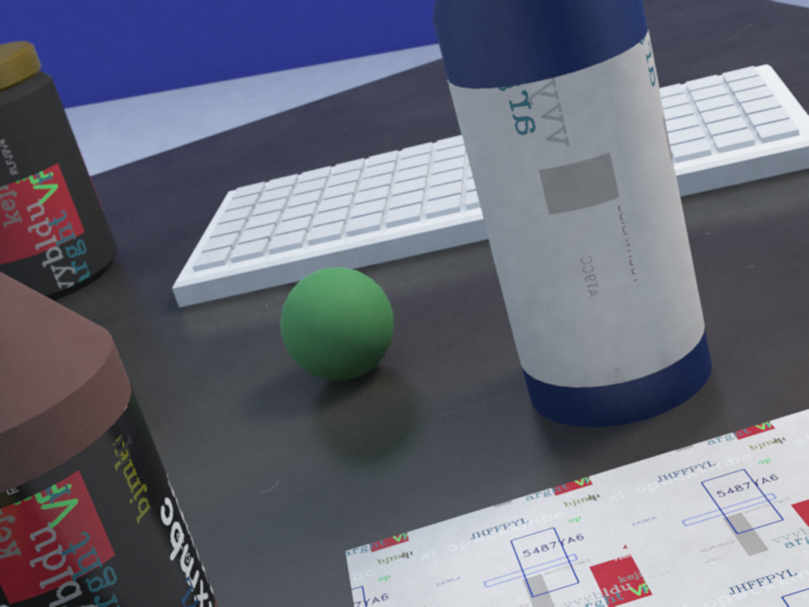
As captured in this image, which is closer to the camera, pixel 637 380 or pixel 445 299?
pixel 637 380

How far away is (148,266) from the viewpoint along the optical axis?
2.208 feet

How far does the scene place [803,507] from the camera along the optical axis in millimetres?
339

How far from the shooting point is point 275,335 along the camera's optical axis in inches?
21.37

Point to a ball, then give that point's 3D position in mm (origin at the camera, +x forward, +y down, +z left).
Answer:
(336, 324), at (459, 8, 24)

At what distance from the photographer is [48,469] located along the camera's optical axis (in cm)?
29.2

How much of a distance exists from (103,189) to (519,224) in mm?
522

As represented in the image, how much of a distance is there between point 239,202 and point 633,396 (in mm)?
330

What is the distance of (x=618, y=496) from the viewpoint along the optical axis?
36.7 cm

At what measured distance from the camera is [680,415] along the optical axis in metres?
0.398

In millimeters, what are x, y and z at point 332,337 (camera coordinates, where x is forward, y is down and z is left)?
(460, 12, 26)

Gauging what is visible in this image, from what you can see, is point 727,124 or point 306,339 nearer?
point 306,339

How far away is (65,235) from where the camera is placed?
653 millimetres

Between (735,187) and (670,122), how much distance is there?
0.211 feet

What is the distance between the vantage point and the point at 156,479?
0.322m

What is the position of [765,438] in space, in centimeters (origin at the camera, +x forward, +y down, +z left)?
(37.4, 4.0, -10.6)

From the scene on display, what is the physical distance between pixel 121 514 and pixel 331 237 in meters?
0.296

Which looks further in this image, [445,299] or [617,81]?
[445,299]
